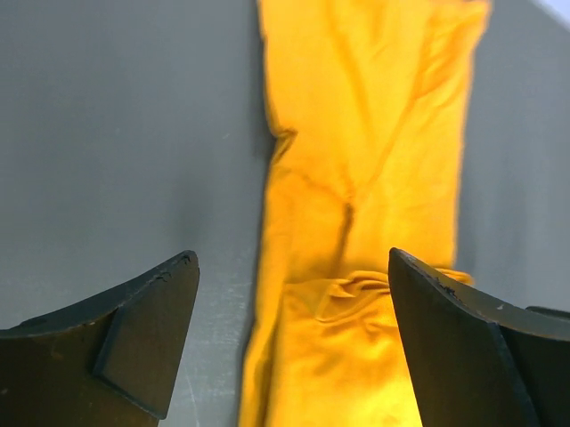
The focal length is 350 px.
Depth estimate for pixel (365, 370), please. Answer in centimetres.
23.8 cm
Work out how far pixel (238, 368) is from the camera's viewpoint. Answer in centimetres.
23.3 cm
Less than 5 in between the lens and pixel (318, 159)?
No
